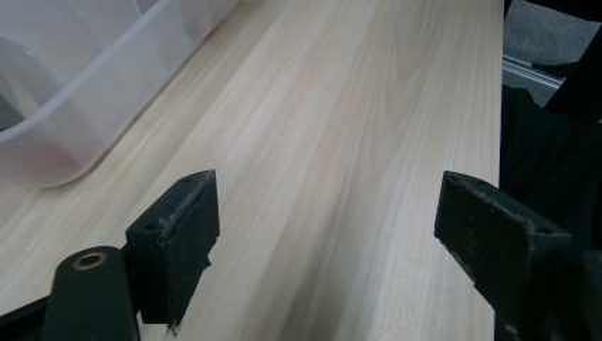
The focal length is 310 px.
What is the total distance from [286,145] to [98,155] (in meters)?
0.095

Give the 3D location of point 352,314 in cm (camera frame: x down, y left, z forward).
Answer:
(6.4, -2.3, 13.6)

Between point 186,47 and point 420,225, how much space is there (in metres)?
0.166

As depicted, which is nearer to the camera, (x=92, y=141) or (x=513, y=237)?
(x=513, y=237)

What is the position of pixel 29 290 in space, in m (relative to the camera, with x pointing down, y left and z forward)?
(0.050, 0.113, 0.127)

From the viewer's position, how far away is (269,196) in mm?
159

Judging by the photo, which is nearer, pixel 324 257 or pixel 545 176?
pixel 324 257

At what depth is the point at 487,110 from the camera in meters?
0.205

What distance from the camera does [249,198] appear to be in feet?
0.516

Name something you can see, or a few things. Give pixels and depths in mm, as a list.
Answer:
- bin (85, 107): 127 mm

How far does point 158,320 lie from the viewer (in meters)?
0.070

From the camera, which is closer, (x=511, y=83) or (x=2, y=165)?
(x=2, y=165)

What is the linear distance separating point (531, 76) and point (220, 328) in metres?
1.468

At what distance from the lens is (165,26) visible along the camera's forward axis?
0.502ft

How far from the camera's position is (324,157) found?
17.4 cm

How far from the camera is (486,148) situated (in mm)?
189

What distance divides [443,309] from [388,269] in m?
0.030

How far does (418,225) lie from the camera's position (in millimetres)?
160
